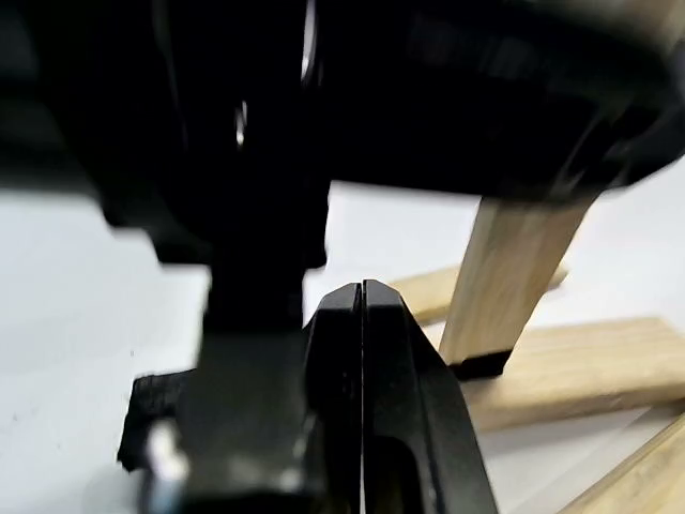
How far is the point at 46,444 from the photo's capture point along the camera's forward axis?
126 mm

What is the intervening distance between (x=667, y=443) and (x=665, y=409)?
0.021 metres

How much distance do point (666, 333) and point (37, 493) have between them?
26.4 centimetres

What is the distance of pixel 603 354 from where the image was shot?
0.138 metres

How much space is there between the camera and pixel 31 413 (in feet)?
0.439

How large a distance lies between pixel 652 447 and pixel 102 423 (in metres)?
0.223

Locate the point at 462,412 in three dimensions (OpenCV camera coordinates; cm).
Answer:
(1.9, 2.5, 5.9)

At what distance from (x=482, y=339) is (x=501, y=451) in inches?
2.14

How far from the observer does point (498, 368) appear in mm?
124

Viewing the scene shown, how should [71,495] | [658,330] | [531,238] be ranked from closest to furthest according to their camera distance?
1. [531,238]
2. [71,495]
3. [658,330]

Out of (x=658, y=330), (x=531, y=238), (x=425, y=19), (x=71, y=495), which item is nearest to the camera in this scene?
(x=425, y=19)

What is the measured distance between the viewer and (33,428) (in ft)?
0.426

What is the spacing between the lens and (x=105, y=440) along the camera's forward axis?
128 mm

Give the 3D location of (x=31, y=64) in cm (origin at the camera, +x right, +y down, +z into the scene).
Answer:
(-3.9, -2.5, 3.8)

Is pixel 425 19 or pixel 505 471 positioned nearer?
pixel 425 19

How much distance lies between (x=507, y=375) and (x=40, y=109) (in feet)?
0.484

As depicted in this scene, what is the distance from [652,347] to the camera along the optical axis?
0.461 feet

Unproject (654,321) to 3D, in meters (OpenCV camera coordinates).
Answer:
(0.139, 0.023, 0.151)

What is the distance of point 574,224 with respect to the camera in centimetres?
8.5

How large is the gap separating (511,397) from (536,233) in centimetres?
7.0

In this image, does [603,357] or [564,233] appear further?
[603,357]

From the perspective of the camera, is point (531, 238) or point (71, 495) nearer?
point (531, 238)

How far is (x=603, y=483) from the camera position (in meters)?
0.119
